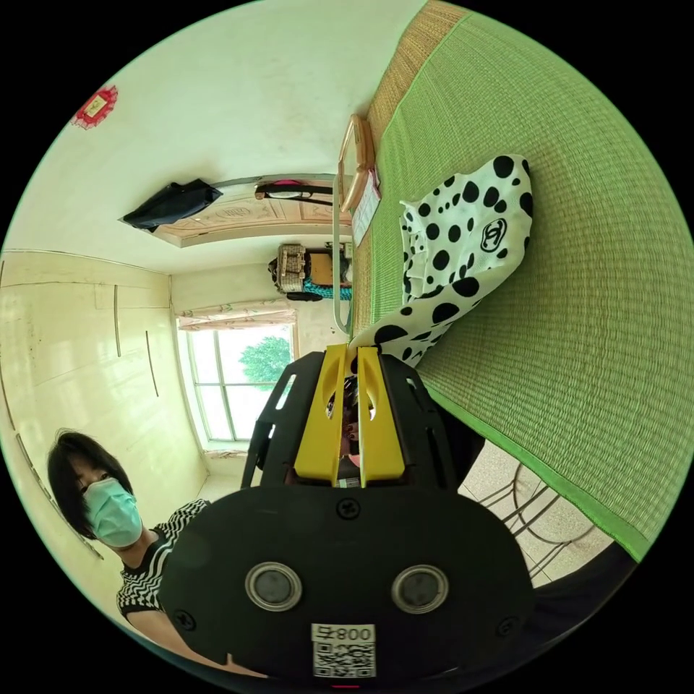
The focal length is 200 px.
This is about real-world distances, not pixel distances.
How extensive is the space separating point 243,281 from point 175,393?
248.9 centimetres

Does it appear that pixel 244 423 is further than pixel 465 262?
Yes

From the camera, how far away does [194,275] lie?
9.003ft

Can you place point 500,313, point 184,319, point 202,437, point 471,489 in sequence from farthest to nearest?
point 202,437, point 184,319, point 471,489, point 500,313

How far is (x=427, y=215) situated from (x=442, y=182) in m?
0.074

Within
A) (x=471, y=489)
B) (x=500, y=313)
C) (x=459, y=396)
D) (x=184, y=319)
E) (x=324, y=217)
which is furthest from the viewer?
(x=184, y=319)

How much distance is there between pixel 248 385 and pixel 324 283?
2519 mm

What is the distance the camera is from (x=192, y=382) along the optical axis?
11.221ft

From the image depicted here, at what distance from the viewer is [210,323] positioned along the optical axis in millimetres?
3054

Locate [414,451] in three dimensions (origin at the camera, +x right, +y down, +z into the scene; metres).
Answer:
(0.023, 0.035, 0.065)

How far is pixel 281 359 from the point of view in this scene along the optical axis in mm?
3571

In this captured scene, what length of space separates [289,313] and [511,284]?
3285 millimetres

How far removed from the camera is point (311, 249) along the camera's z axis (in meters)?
2.507

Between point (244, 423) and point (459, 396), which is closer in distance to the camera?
point (459, 396)

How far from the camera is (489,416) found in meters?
0.227

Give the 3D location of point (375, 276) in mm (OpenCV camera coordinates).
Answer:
(89, -271, 695)

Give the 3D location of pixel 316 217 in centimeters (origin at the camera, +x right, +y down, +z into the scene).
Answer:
(-35.2, -137.7, 179.4)

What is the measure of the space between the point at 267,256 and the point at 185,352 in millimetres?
2490

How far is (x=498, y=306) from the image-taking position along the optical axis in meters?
0.214

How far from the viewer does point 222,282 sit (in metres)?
2.892

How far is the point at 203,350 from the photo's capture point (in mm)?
3329

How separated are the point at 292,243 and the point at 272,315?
1.282m

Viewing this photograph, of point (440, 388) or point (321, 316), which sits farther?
point (321, 316)
